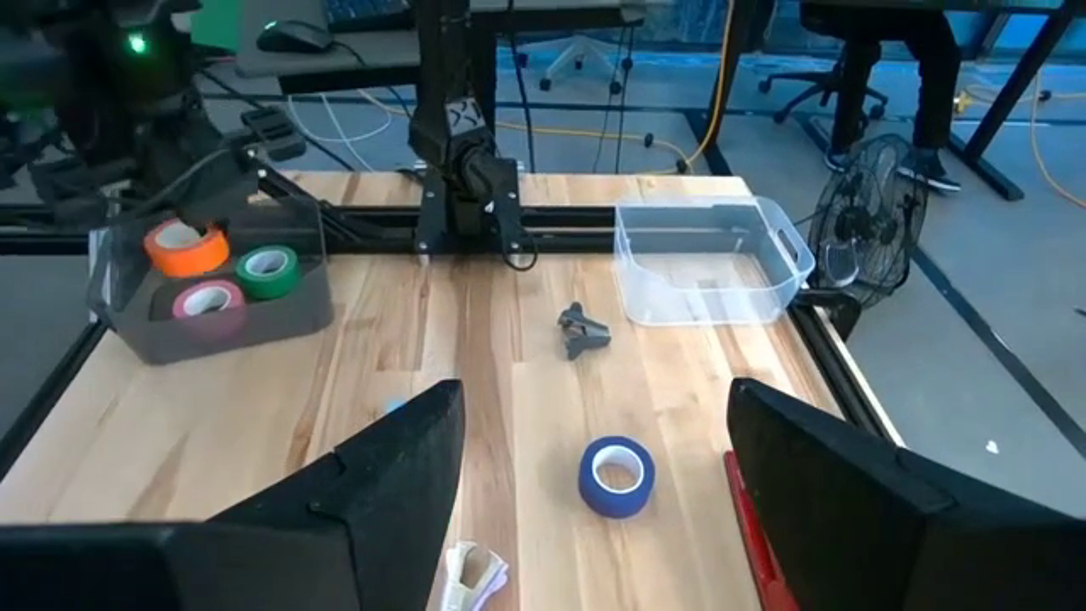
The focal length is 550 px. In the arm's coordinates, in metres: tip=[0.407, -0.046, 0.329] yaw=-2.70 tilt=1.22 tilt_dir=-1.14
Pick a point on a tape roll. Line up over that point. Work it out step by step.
Tape roll: at (616, 503)
Going straight down, the gripper lands: below the picture
Offset right in the picture ≈ 0.054 m
Offset up in the picture ≈ 0.158 m
Picture right, in the arm's axes = (cos(yaw), sin(yaw)) = (cos(-2.70), sin(-2.70)) = (-0.904, -0.427)
Picture up, in the arm's axes = (-sin(yaw), cos(yaw)) = (0.427, -0.904)
Move = offset right * picture right + offset up * picture up = 0.054 * (-0.904, -0.427) + 0.158 * (0.427, -0.904) = (0.019, -0.166) m
Goal = tip + move = (0.407, -0.046) + (0.019, -0.166) = (0.426, -0.212) m
Length of the move = sqrt(0.019^2 + (-0.166)^2) = 0.167 m
Lined up before the move (within 0.02 m)? 0.167 >= 0.02, so no
